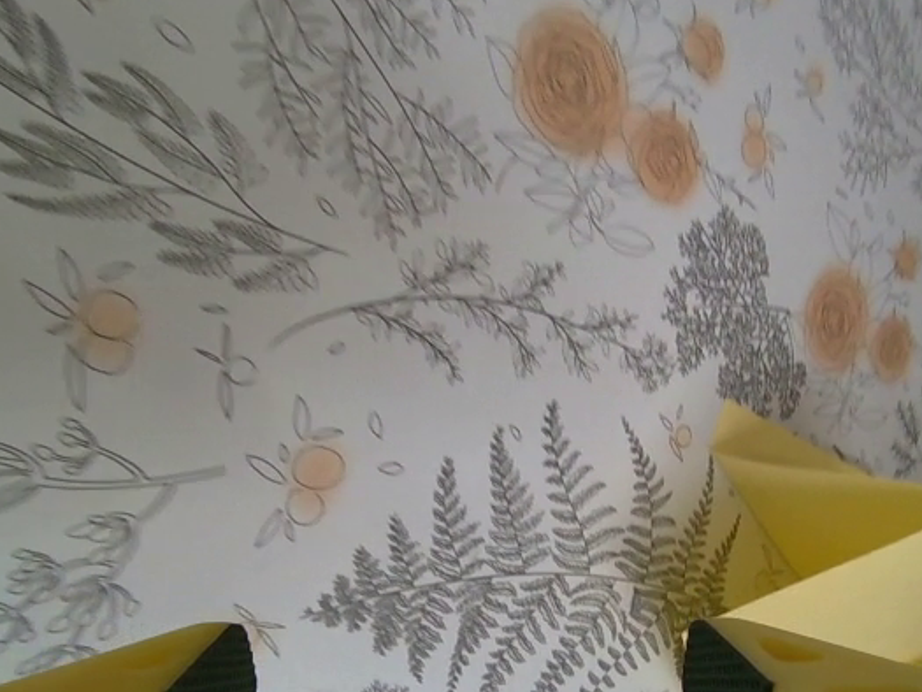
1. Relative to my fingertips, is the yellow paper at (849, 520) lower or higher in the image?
The yellow paper at (849, 520) is higher in the image.
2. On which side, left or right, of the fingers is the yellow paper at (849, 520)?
Hmm, right.
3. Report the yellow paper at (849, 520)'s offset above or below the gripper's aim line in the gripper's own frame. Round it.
It's 6 cm down.
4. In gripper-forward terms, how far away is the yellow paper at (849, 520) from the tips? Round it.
Approximately 11 cm.
